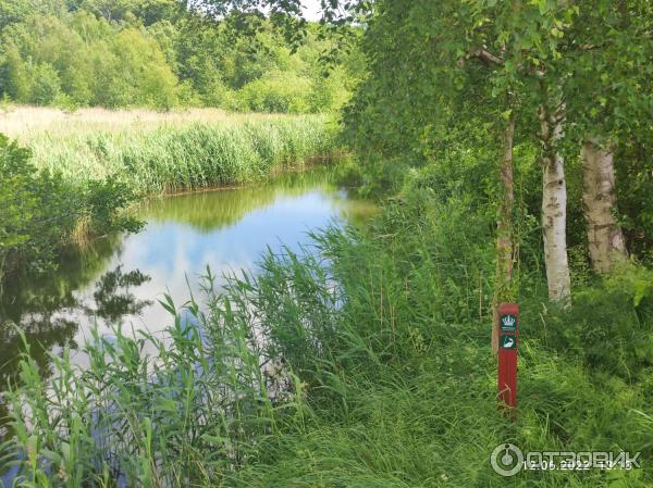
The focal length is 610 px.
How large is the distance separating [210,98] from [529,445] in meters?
34.0

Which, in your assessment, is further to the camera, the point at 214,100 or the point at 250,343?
the point at 214,100

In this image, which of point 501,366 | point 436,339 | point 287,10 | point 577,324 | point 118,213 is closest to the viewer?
point 501,366

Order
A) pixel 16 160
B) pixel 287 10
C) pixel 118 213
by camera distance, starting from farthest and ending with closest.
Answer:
pixel 118 213 > pixel 16 160 > pixel 287 10

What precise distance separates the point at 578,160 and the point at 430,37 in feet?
9.04

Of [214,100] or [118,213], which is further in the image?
[214,100]

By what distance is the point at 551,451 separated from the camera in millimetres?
2830

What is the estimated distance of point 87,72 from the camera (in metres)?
38.7

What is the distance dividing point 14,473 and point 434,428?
294 centimetres

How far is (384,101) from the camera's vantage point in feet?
11.3

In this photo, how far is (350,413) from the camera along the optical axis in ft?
12.0

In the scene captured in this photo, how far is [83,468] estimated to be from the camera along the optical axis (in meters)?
3.37

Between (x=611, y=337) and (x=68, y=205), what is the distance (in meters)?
7.69

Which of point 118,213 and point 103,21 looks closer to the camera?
point 118,213

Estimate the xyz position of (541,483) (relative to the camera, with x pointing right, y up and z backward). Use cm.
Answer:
(94, -104, -263)

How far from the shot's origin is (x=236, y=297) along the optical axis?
4809 millimetres

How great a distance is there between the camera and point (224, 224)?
1179cm

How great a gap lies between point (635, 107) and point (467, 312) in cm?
216

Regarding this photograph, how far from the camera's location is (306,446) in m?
3.29

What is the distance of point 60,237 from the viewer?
9.89 metres

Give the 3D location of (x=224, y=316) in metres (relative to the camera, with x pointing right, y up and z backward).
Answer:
(-0.74, -0.53, -4.39)

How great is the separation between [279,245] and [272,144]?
26.2 feet

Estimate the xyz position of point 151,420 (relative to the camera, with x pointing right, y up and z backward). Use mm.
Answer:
(-1043, -1053, -3615)
